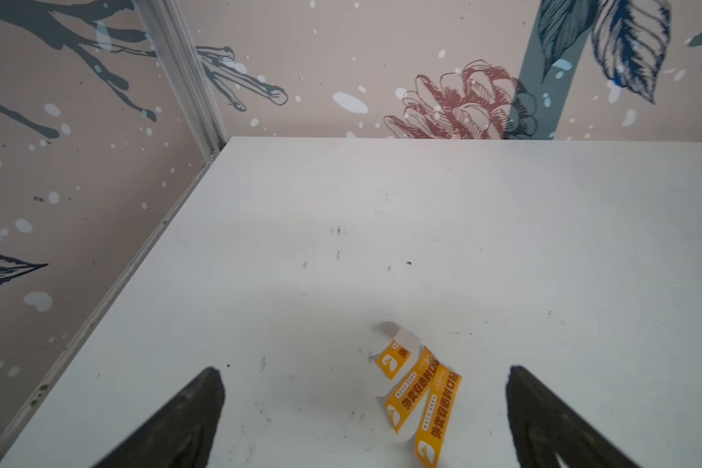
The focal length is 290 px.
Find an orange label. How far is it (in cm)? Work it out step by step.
Pixel: (407, 396)
Edges: (390, 418), (435, 357)
Span in the image = √((435 - 390)² + (418 - 357)²) = 76 px
True span ≈ 6.1 cm
Distance = focal length × true span / span in the image = 290 × 6.1 / 76 = 23.3 cm
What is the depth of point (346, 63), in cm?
47.8
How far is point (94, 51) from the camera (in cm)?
35.7
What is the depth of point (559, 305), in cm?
29.5
